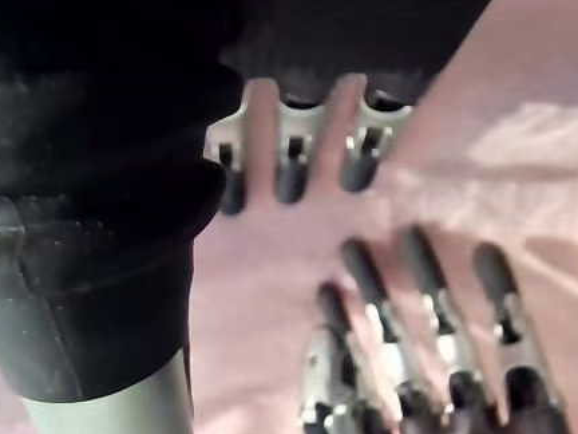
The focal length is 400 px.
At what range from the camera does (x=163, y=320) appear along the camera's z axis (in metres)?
0.071

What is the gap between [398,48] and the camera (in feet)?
0.301

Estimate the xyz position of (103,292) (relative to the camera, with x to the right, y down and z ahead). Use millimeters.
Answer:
(-29, 12, 60)

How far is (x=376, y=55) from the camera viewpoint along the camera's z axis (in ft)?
0.312

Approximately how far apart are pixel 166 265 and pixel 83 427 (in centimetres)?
3.9

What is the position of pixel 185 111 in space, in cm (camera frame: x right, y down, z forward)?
(-1.6, -1.6, 6.2)

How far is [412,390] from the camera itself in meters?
0.200

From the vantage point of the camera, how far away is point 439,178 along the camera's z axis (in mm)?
222

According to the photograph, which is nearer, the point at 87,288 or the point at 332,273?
the point at 87,288

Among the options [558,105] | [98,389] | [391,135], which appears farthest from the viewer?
[558,105]

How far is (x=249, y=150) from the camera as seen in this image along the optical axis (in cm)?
17.7

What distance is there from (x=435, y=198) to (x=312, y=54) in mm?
151

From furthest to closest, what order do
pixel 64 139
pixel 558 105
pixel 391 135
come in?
pixel 558 105, pixel 391 135, pixel 64 139

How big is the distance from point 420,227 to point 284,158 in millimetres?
95

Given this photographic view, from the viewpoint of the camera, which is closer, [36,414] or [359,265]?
[36,414]

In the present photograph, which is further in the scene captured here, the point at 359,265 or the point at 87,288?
the point at 359,265

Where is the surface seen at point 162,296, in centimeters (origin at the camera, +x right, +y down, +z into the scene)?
(-2.2, 1.4, 6.8)

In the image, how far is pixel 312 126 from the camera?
16.3 cm

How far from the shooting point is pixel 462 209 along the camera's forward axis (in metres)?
0.231

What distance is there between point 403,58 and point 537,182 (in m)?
0.178

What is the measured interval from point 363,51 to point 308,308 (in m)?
0.157

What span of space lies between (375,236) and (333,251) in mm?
23

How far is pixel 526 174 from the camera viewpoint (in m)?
0.230
